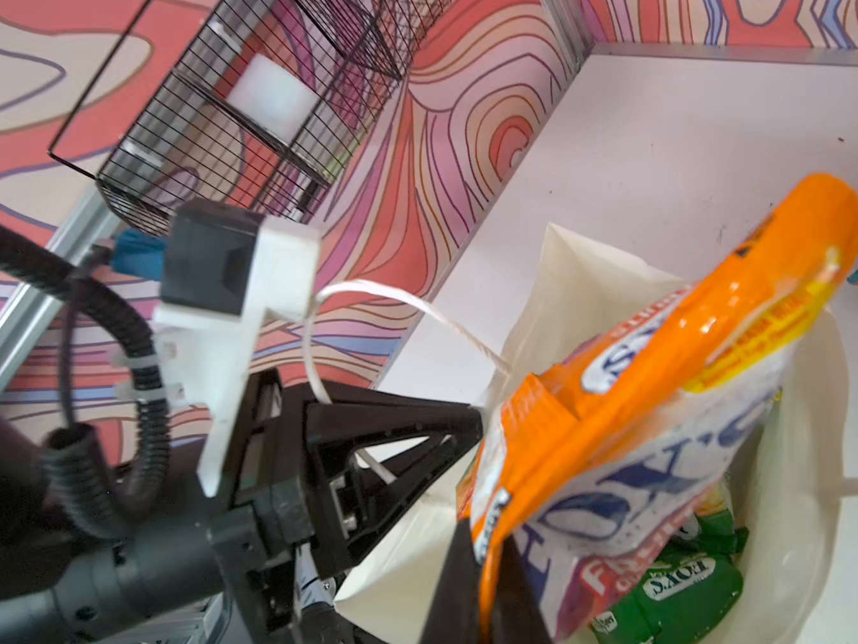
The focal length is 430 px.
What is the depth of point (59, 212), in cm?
39.9
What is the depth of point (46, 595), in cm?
14.9
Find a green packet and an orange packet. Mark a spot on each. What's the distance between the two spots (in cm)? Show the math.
Green packet: at (688, 590), depth ≈ 25.4 cm
Orange packet: at (616, 433), depth ≈ 7.9 cm
Gap across the image ≈ 17.2 cm
Depth gap = 25.4 - 7.9 = 17.5 cm
Distance = sqrt(gap across the image^2 + depth gap^2) = sqrt(17.2^2 + 17.5^2) = 24.5 cm
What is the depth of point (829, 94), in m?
0.449
